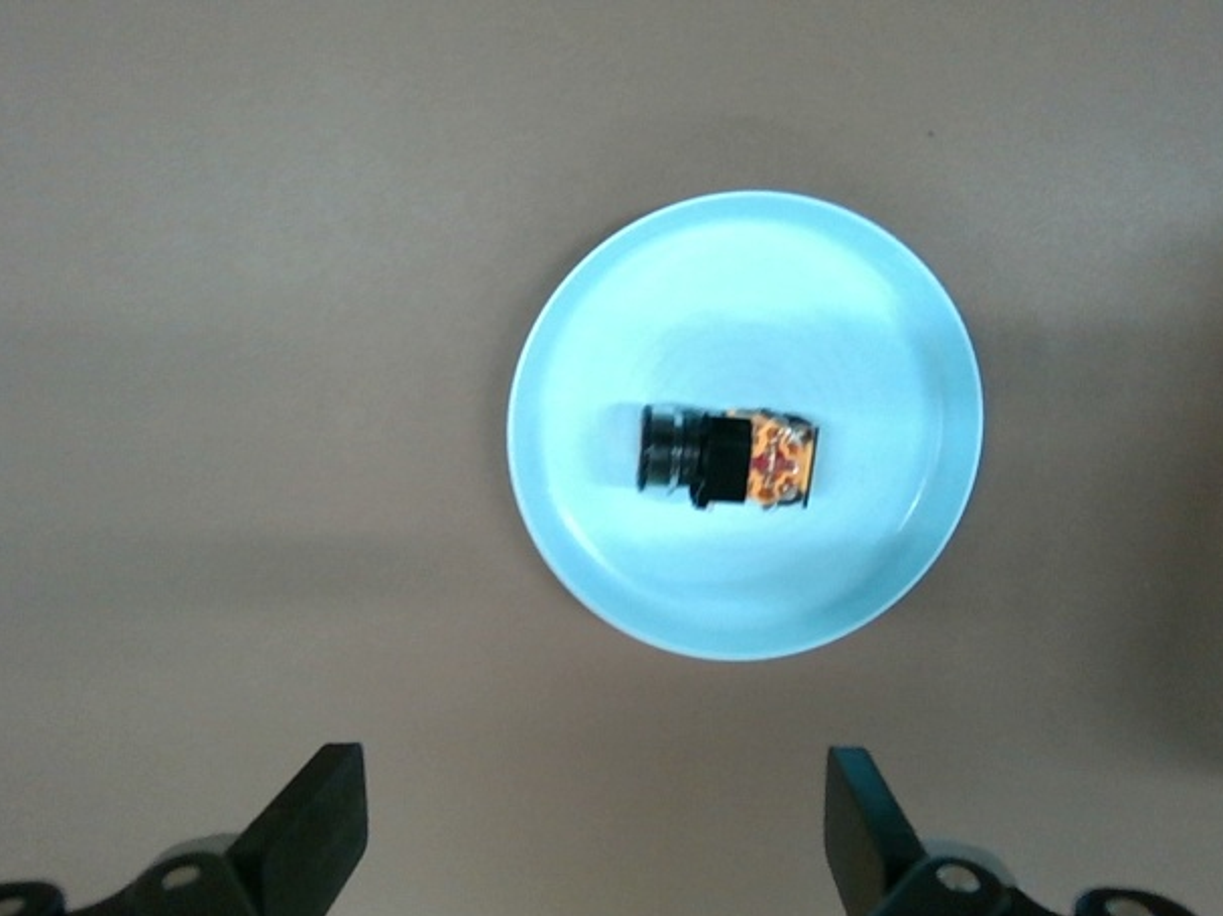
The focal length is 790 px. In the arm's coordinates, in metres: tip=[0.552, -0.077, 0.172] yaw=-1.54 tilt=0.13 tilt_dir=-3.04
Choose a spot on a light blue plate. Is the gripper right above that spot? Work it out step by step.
Light blue plate: at (598, 555)
Going straight down, the gripper lands at: (615, 551)
Gap right in the picture ≈ -0.008 m
Gap up in the picture ≈ -0.001 m
Picture right, in the arm's axes = (cos(yaw), sin(yaw)) = (cos(-1.54), sin(-1.54)) = (0.031, -1.000)
Picture up, in the arm's axes = (-sin(yaw), cos(yaw)) = (1.000, 0.031)
Move = gap right · picture right + gap up · picture up = -0.008 · (0.031, -1.000) + (-0.001) · (1.000, 0.031) = (-0.001, 0.008) m
Goal = tip + move = (0.552, -0.077) + (-0.001, 0.008) = (0.551, -0.069) m
Distance to move = √((-0.001)² + 0.008²) = 0.008 m
Lined up (within 0.02 m)? 0.008 < 0.02, so yes
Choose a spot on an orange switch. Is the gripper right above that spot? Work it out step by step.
Orange switch: at (727, 461)
Going straight down, the gripper lands at: (615, 551)
Gap right in the picture ≈ 0.043 m
Gap up in the picture ≈ 0.044 m
Picture right, in the arm's axes = (cos(yaw), sin(yaw)) = (cos(-1.54), sin(-1.54)) = (0.031, -1.000)
Picture up, in the arm's axes = (-sin(yaw), cos(yaw)) = (1.000, 0.031)
Move = gap right · picture right + gap up · picture up = 0.043 · (0.031, -1.000) + 0.044 · (1.000, 0.031) = (0.045, -0.042) m
Goal = tip + move = (0.552, -0.077) + (0.045, -0.042) = (0.597, -0.119) m
Distance to move = √(0.045² + (-0.042)²) = 0.062 m
Lined up (within 0.02 m)? 0.062 ≥ 0.02, so no
